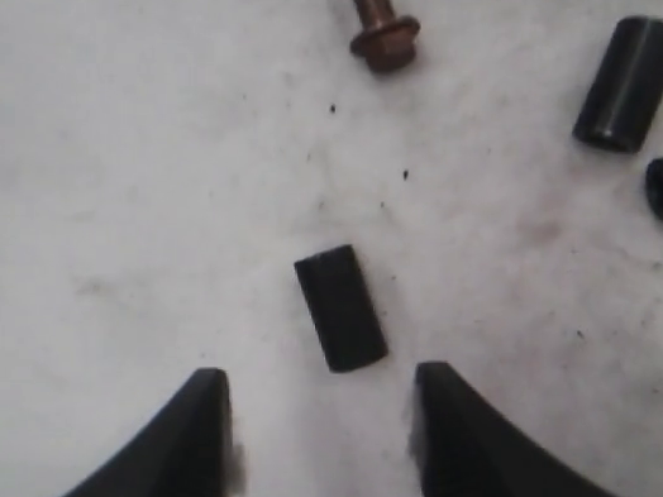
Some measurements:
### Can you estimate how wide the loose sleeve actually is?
About 1.7 cm.

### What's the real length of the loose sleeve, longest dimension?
About 3.3 cm.

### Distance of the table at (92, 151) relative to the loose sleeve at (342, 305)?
About 9.2 cm.

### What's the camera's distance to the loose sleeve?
About 17.1 cm.

